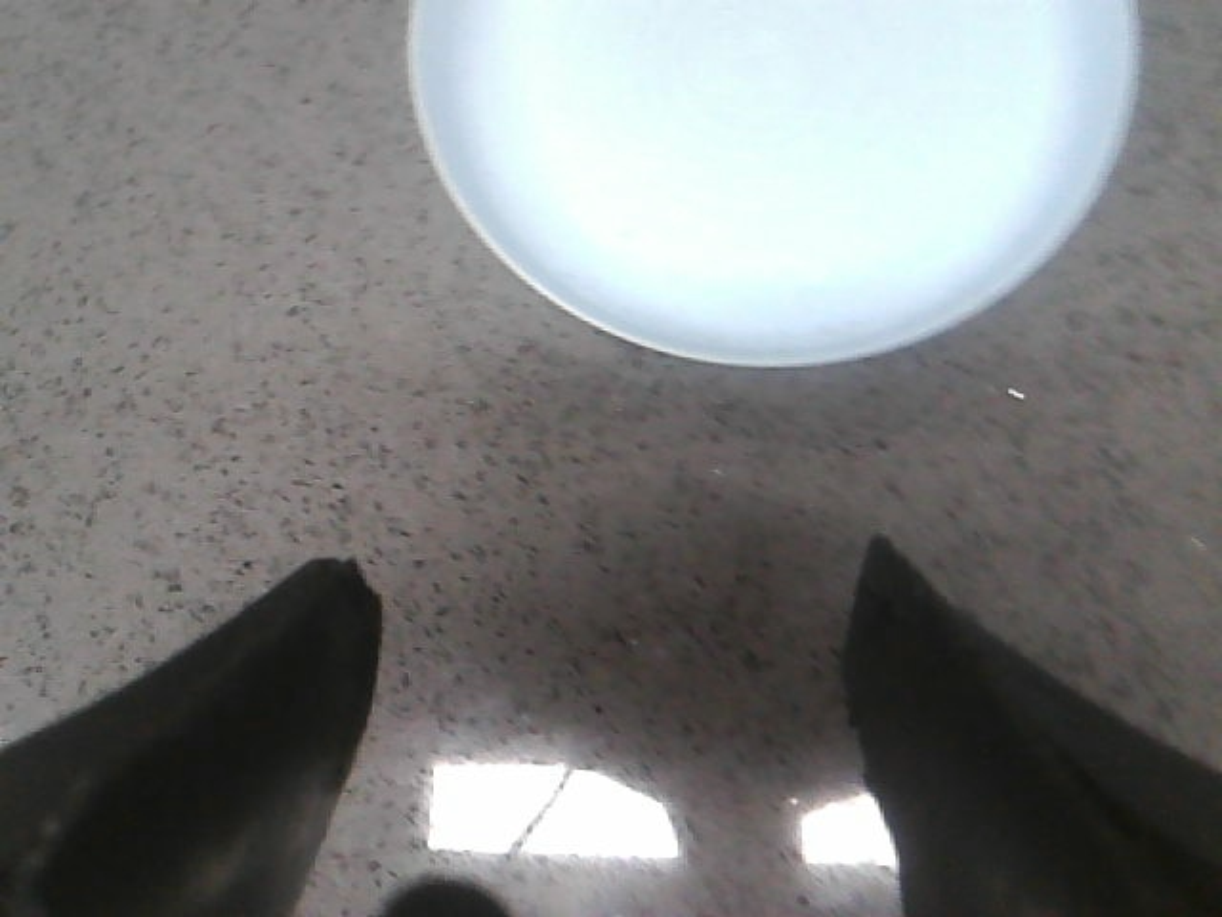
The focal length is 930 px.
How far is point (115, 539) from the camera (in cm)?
25.6
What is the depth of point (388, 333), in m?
0.261
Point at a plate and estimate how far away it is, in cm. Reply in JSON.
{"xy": [753, 182], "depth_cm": 25.8}
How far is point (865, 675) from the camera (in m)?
0.107
